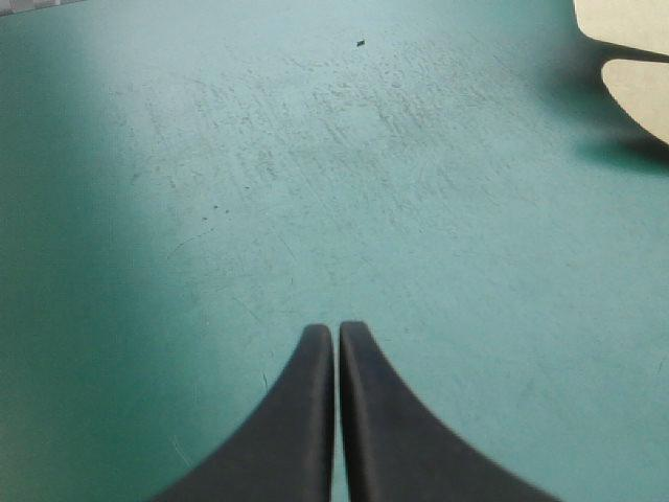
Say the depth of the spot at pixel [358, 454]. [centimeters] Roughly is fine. Depth: 8 centimeters.
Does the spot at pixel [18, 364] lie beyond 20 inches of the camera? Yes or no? No.
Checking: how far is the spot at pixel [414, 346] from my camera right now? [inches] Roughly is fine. Roughly 12 inches.
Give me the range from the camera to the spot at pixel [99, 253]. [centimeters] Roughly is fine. I'd say 37 centimeters.
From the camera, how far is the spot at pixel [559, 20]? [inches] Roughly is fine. Somewhere near 23 inches.
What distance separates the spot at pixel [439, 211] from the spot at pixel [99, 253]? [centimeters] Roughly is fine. approx 25 centimeters
